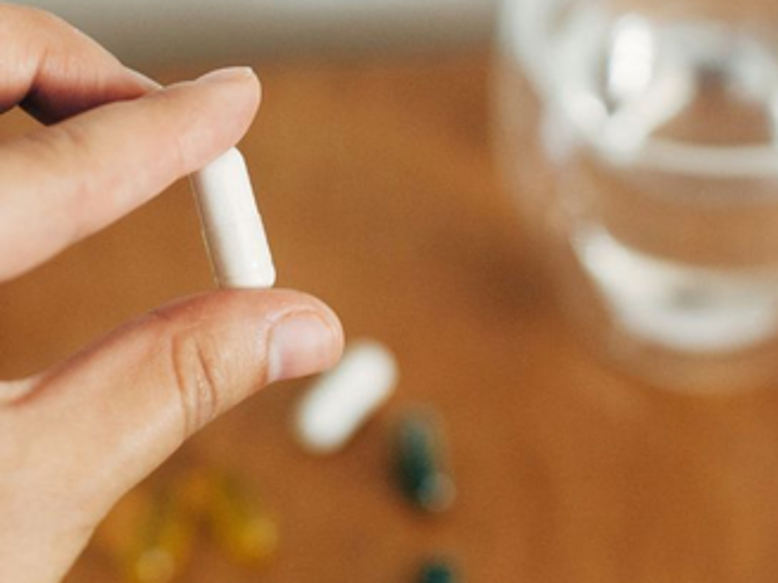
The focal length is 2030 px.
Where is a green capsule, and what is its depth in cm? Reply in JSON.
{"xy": [424, 462], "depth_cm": 37.7}
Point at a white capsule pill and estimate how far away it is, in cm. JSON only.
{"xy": [231, 224], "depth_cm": 28.1}
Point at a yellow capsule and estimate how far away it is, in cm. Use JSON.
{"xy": [158, 546], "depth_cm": 36.7}
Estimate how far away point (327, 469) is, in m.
0.382
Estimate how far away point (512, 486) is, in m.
0.377
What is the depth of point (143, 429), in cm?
25.9
